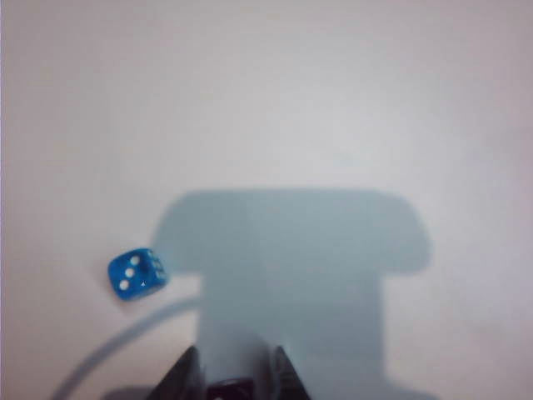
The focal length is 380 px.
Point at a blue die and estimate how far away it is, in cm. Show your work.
Position in the image: (137, 274)
Edges: (125, 252), (146, 294)
Size in pixels = sqrt((146 - 125)**2 + (294 - 252)**2) = 47 px
Physical size ~ 1.3 cm
Depth = focal length * physical size / size in pixels = 380 * 1.3 / 47 = 10.5 cm
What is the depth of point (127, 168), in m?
0.126
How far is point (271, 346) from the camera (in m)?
0.109
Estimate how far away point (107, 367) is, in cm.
10.9
